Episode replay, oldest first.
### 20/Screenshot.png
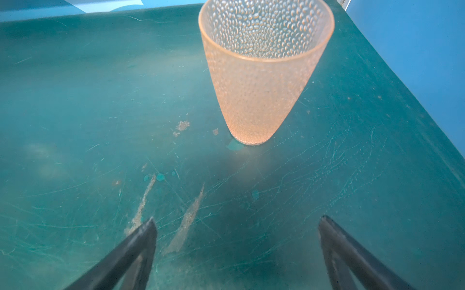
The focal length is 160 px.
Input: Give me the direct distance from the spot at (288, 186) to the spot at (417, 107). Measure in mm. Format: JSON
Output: {"estimate_mm": 201}
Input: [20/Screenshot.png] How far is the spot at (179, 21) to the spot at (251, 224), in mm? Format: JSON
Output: {"estimate_mm": 336}
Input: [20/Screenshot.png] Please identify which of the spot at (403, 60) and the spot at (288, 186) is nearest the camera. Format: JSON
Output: {"estimate": "spot at (288, 186)"}
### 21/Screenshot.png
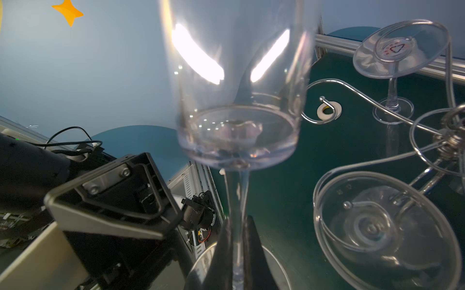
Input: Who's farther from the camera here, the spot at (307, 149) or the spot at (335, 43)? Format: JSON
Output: {"estimate": "spot at (335, 43)"}
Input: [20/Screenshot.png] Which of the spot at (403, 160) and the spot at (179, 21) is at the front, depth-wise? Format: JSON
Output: {"estimate": "spot at (403, 160)"}
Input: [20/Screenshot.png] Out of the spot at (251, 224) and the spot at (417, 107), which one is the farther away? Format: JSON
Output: {"estimate": "spot at (417, 107)"}
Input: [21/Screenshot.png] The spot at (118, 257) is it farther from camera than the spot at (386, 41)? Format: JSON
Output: {"estimate": false}
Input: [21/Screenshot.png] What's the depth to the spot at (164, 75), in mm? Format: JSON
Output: {"estimate_mm": 584}
